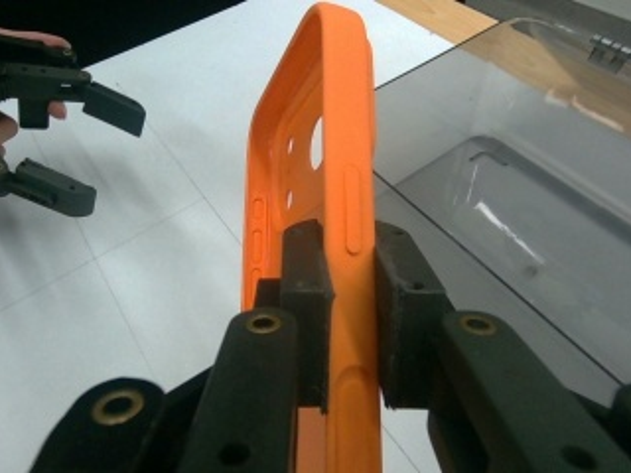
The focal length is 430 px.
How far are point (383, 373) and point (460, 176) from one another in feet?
0.92

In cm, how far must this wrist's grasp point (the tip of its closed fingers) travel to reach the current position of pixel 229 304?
18.7

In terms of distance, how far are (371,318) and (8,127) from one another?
0.991 feet

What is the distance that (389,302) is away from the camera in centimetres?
7.8

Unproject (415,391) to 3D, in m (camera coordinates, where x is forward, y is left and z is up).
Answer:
(0.078, -0.018, -0.028)

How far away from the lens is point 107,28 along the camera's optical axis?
21.70 inches

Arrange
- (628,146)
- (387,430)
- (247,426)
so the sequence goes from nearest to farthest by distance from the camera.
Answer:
(247,426)
(387,430)
(628,146)

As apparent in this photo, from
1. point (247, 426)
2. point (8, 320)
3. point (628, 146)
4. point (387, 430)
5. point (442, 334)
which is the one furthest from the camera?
point (628, 146)

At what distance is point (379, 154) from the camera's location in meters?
0.29

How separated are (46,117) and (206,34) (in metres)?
0.25

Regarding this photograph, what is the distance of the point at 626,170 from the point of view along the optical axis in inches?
12.84

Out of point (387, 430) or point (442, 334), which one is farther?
point (387, 430)

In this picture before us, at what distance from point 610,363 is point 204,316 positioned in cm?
24.4

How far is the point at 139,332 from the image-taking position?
275mm

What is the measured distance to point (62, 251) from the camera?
1.032 ft

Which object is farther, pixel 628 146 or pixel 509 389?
pixel 628 146

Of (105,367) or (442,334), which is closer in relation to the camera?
(442,334)

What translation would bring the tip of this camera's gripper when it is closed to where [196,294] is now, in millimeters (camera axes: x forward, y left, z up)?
(176, 87, -33)

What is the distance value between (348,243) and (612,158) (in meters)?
0.33

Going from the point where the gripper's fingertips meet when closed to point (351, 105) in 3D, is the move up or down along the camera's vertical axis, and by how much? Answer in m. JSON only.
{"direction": "up", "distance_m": 0.038}

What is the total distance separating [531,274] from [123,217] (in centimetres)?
29.7

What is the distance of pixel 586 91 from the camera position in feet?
1.04

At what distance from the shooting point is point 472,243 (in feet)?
0.98

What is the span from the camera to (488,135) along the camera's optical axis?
35.7cm

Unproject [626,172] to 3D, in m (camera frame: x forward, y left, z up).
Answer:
(0.325, -0.232, 0.048)

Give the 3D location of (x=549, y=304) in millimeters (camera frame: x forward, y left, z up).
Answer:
(269, -145, -42)

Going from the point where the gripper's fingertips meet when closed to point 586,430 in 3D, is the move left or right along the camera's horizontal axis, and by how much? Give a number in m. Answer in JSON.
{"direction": "right", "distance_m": 0.025}
